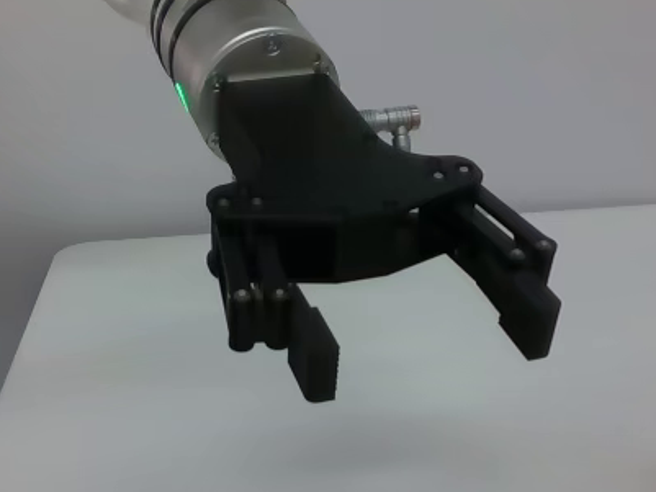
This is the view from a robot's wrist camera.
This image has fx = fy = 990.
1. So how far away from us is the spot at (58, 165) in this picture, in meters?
Maybe 0.807 m.
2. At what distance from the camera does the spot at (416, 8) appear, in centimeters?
I'd say 78.4 cm.
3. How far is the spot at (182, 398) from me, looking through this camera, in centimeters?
That's 56.7 cm.
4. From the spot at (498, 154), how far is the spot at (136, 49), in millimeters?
I'd say 306 mm.
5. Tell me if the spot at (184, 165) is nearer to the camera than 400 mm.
No
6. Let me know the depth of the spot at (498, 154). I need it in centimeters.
The depth is 83.4 cm.
